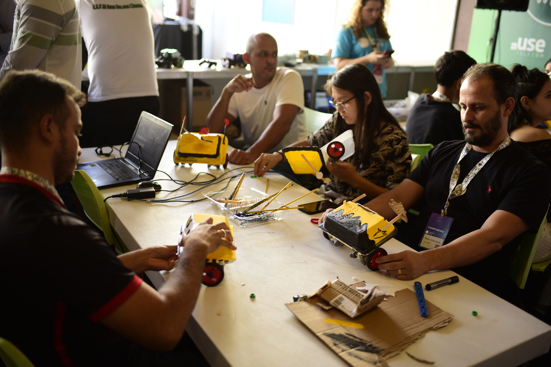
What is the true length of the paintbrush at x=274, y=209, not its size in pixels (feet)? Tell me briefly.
Maybe 0.6 ft.
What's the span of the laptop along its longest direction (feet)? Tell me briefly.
My estimate is 1.2 ft.
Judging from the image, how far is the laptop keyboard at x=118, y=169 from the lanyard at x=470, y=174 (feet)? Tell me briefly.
Somewhere around 4.2 ft.
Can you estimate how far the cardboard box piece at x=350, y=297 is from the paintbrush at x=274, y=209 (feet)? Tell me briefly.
Roughly 1.7 ft in a straight line.
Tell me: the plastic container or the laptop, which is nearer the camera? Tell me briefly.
The nearer one is the plastic container.
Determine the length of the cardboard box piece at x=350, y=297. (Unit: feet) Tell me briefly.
Somewhere around 0.5 ft.
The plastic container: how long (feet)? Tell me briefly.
I'd guess 0.9 ft.
